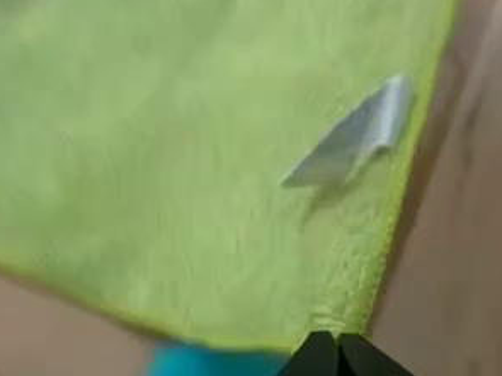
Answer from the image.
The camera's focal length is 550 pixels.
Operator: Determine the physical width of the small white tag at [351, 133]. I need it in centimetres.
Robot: I'd say 2.5 centimetres.
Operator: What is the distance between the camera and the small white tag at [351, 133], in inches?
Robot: Depth: 10.7 inches.
